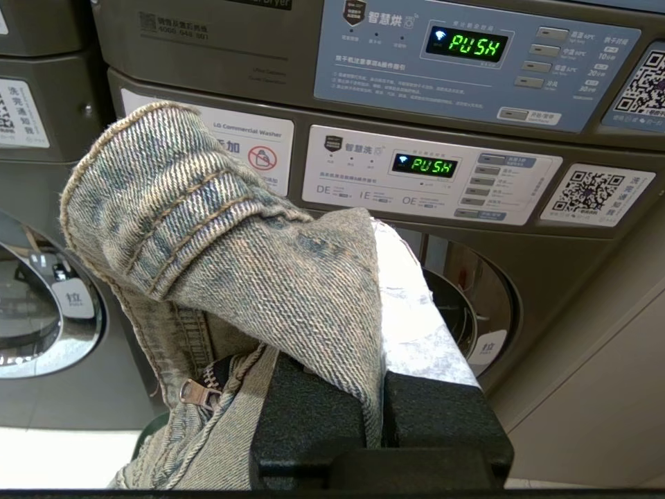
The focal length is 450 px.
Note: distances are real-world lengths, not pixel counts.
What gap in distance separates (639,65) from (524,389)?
27.68 inches

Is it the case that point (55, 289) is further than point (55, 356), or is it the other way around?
point (55, 356)

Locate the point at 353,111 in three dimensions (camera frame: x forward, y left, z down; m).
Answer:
(0.468, -0.020, -0.141)

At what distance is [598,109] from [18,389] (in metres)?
1.186

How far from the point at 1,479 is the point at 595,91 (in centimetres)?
140.1

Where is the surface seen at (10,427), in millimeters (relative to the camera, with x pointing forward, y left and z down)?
(1136, 835, 460)

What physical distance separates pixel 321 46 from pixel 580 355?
714mm

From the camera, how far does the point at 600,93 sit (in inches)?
17.83

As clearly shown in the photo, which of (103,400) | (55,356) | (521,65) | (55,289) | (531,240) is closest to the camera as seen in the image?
(521,65)

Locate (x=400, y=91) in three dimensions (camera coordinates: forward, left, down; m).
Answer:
(0.449, -0.066, -0.155)

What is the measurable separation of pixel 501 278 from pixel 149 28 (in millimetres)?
553

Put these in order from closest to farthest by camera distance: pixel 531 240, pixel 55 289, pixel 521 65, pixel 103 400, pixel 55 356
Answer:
1. pixel 521 65
2. pixel 531 240
3. pixel 55 289
4. pixel 55 356
5. pixel 103 400

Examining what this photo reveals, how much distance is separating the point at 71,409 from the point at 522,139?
1125 mm

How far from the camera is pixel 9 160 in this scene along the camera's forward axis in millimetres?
554

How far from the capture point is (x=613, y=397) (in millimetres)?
904

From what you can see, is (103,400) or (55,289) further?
(103,400)

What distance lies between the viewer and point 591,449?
3.553 feet

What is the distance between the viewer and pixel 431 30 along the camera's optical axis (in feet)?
1.333

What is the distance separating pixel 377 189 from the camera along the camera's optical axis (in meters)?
0.541

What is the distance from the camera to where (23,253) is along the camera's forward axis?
0.680m

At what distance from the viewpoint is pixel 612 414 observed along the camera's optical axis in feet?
3.129

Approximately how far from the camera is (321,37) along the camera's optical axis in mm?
414
